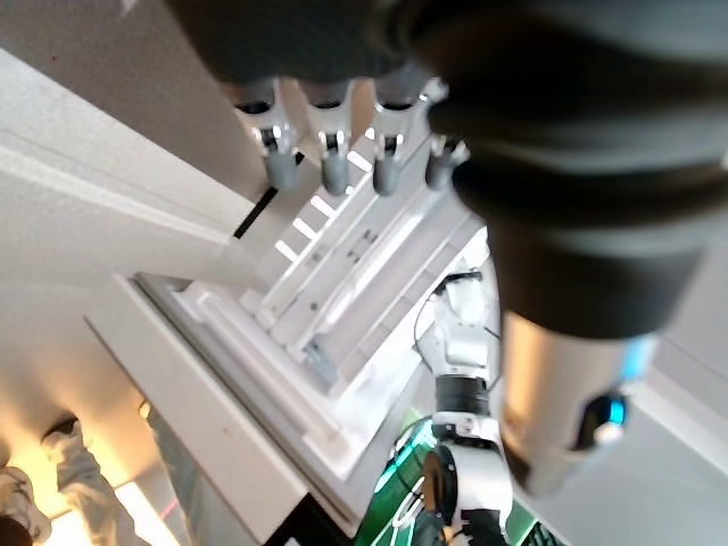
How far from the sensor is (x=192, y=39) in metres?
0.074

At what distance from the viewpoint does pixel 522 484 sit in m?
0.114

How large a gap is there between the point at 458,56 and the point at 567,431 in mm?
86

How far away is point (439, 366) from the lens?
16.54 inches

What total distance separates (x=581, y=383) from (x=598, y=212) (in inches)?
1.64

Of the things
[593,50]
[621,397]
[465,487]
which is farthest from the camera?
[465,487]

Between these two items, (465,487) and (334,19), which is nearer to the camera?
(334,19)

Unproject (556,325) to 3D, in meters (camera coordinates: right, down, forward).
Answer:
(0.037, 0.007, 0.071)

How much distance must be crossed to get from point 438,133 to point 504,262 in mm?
28

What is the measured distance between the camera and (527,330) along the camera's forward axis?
77 millimetres

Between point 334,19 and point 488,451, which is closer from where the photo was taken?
point 334,19

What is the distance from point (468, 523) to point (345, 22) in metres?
0.399

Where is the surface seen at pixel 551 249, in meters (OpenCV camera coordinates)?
(0.031, -0.007, 0.061)

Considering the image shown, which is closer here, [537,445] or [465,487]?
[537,445]

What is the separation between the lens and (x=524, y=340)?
0.080 metres

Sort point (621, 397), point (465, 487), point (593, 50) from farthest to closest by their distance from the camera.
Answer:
1. point (465, 487)
2. point (621, 397)
3. point (593, 50)

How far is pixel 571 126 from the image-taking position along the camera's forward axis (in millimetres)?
49

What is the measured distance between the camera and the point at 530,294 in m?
0.070

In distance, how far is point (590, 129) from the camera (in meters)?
0.048

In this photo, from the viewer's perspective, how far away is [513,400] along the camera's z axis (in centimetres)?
9.4

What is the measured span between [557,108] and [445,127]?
0.064 feet

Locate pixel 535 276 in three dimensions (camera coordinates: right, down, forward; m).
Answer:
(0.031, -0.003, 0.067)
